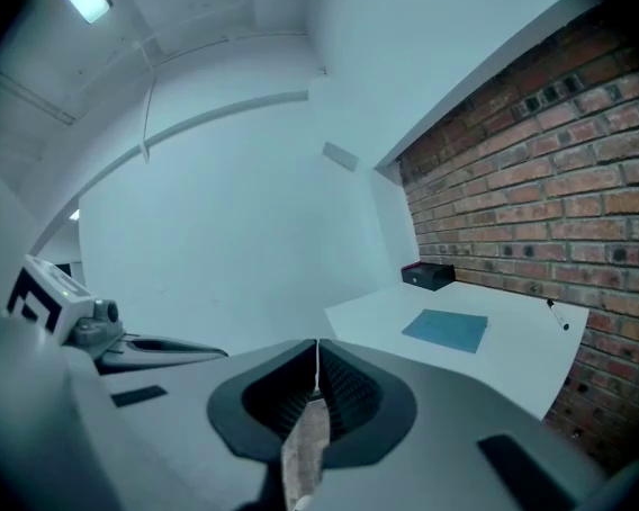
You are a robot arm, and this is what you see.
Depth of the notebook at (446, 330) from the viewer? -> 39.1 centimeters.
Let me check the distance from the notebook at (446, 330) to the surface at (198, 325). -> 128.9 centimeters.
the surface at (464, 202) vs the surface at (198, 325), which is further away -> The surface at (198, 325).
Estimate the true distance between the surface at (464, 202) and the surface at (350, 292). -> 76.4 centimeters.
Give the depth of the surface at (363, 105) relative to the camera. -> 73.0 centimeters.
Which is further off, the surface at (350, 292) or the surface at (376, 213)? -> The surface at (350, 292).
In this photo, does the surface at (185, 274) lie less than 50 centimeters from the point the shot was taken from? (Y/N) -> N.
